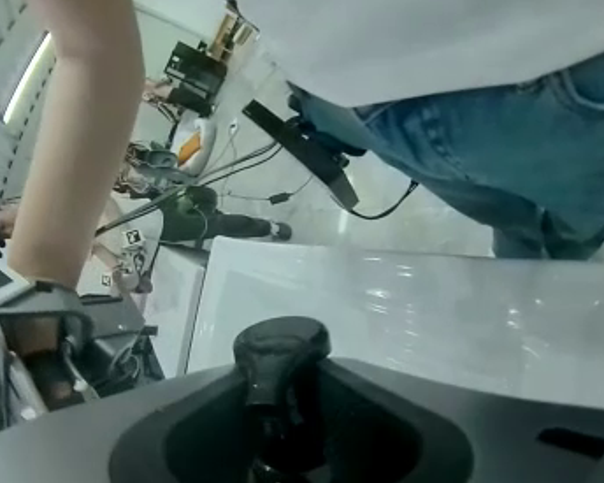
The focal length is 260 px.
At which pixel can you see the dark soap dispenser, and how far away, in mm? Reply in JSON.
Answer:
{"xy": [283, 413], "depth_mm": 84}

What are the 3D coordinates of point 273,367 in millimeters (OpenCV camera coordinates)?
(-10, 44, 87)

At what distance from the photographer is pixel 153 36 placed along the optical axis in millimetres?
3473

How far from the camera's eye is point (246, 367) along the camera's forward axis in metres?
0.089

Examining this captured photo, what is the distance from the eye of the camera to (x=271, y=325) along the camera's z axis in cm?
10.4

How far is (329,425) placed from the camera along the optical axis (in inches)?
3.39

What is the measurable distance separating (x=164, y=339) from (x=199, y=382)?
108.9 centimetres

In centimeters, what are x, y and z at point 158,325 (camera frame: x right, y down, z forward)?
(-62.9, 37.9, 104.8)

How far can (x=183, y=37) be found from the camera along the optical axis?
3625 mm

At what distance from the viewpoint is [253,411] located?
8.0cm

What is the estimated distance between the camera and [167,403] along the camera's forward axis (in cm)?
6.0

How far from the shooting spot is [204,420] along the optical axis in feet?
0.204

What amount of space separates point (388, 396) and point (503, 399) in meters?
0.032

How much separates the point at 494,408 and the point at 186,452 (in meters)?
0.080

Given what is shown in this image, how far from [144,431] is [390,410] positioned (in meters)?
0.061
